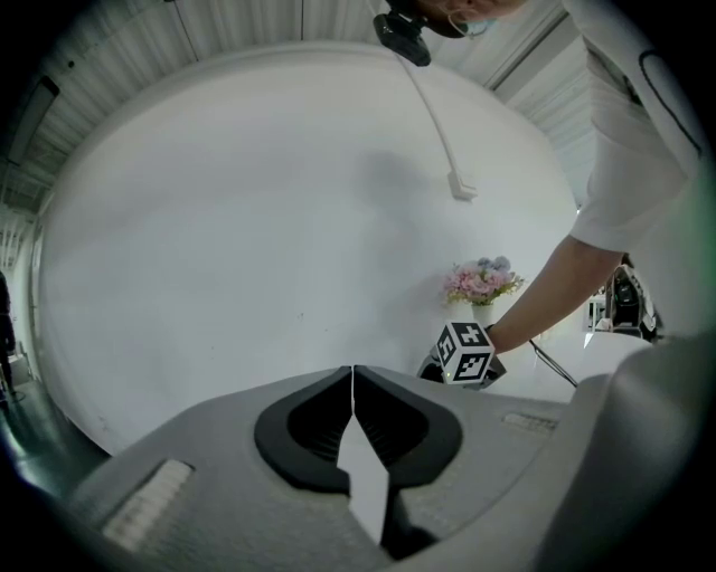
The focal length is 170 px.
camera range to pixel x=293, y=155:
388 mm.
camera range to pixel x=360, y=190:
416 mm.
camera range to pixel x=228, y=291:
343 mm.
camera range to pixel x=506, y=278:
312 mm.
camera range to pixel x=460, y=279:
351 mm.
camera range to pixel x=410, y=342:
416 mm.
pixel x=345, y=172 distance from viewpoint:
411 mm.
